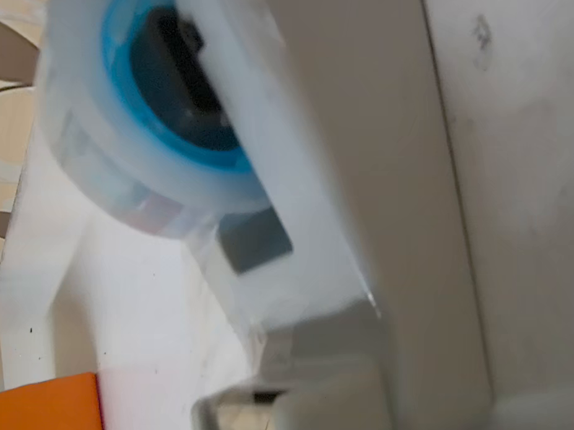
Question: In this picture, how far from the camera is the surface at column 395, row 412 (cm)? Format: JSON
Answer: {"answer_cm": 6.8}

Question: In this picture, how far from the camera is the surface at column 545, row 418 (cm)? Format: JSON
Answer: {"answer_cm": 7.0}

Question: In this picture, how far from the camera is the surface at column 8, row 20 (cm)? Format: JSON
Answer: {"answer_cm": 40.8}

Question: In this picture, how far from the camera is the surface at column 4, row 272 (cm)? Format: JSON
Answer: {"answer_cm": 67.6}

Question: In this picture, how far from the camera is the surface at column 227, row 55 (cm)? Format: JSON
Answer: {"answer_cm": 7.2}

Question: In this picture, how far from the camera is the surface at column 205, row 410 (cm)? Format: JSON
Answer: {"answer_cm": 8.2}

